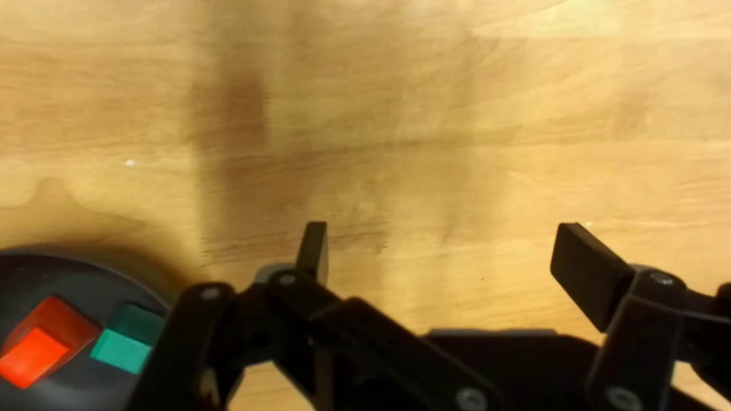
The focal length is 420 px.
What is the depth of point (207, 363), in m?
0.084
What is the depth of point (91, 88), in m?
0.260
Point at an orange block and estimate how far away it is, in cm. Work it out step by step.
Position in the image: (34, 355)
Endpoints: (18, 343), (44, 373)
Span in the image = sqrt((44 - 18)^2 + (373 - 343)^2) = 40 px
True span ≈ 2.4 cm
Distance from the camera = focal length * true span / span in the image = 420 * 2.4 / 40 = 25.2 cm
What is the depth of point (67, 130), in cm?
26.3
